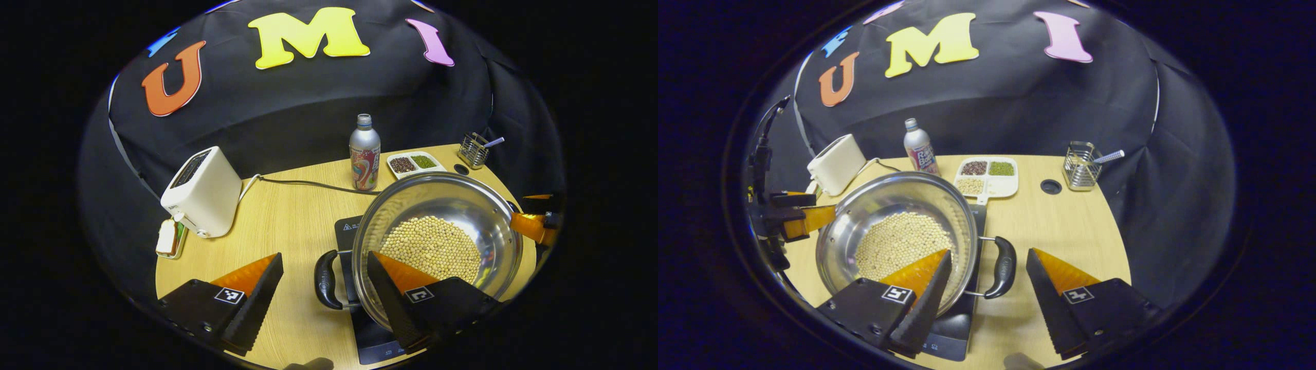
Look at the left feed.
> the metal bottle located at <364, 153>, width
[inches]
2.1
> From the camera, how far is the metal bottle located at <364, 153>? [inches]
10.3
